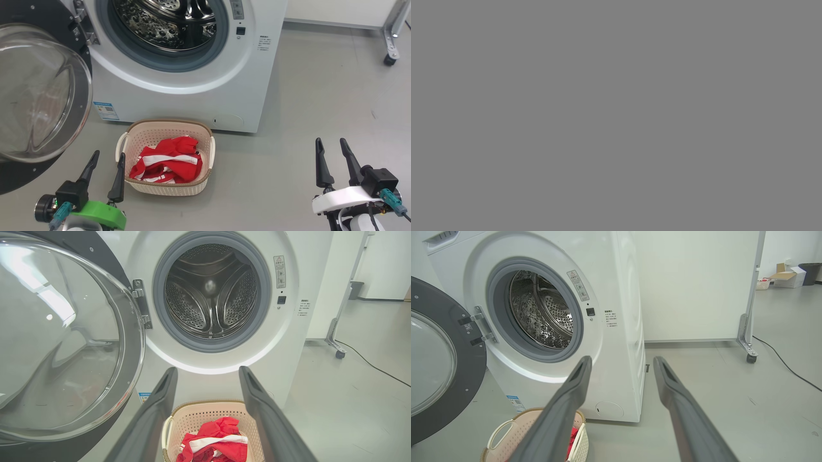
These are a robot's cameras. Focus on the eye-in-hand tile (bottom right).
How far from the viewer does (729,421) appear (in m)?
0.601

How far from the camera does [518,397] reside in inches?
28.33

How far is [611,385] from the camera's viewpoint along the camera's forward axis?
557mm

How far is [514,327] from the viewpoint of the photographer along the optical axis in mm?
580

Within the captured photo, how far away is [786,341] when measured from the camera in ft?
3.284

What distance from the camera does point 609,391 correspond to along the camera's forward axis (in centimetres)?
57.2

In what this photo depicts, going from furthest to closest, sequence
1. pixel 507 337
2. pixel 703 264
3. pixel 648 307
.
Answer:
pixel 648 307
pixel 703 264
pixel 507 337

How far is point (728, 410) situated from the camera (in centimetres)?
64.4

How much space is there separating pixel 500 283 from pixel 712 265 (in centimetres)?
98.5

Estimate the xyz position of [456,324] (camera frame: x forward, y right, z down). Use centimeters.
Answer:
(47.5, -50.3, -11.0)

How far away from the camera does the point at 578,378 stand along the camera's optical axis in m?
0.092

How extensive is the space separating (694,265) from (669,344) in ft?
1.899

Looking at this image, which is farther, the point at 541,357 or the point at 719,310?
the point at 719,310

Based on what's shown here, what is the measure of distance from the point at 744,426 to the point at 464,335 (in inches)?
41.02

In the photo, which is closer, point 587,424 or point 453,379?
point 453,379

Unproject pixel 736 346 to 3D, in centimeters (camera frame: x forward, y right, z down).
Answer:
(106.9, 84.6, -9.2)

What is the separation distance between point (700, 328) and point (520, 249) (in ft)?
3.340

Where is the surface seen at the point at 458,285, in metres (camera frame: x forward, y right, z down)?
(0.473, -0.504, -0.236)

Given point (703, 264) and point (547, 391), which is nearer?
point (547, 391)

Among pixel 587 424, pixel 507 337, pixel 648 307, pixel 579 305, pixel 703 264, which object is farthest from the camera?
pixel 648 307

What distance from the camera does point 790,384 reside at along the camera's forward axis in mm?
692

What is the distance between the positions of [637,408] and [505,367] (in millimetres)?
556

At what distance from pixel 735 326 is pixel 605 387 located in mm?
933
